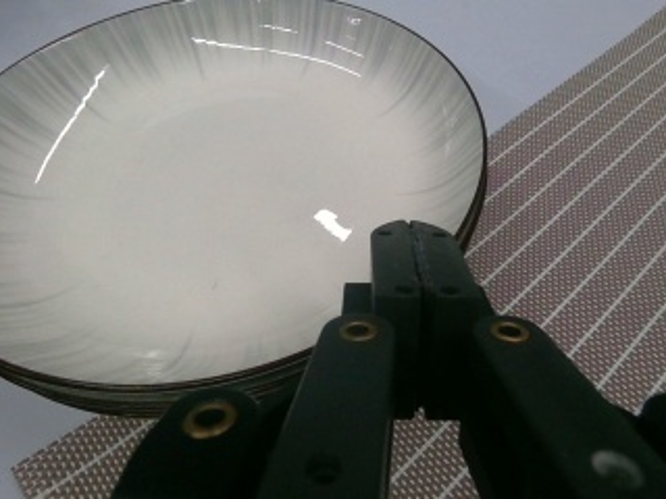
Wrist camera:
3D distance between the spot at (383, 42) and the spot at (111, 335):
6.0 inches
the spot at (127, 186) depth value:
7.5 inches
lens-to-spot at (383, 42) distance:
7.4 inches
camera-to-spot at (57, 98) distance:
7.6 inches
